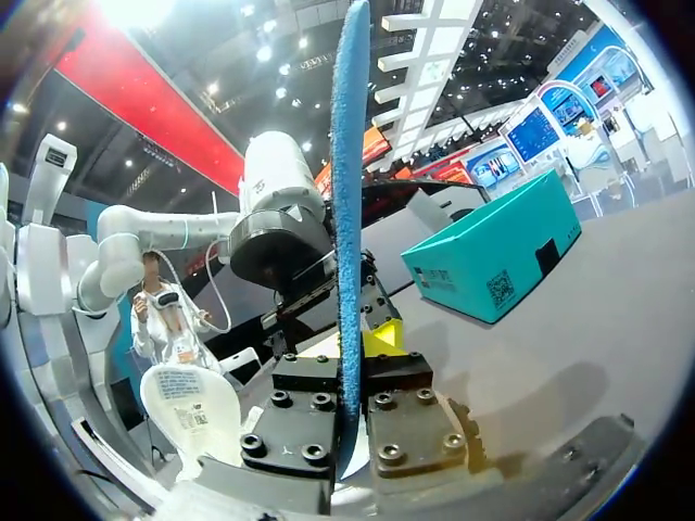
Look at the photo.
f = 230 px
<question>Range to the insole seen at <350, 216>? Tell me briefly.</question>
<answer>It's 64 millimeters away.</answer>
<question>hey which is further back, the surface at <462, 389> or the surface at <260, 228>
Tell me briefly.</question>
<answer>The farther one is the surface at <462, 389>.</answer>
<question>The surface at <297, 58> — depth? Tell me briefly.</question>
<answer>Looks like 3823 millimeters.</answer>
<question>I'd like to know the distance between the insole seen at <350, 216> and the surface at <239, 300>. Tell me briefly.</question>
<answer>I'd say 2786 millimeters.</answer>
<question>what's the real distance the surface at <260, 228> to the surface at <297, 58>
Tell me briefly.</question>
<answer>Just about 5854 millimeters.</answer>
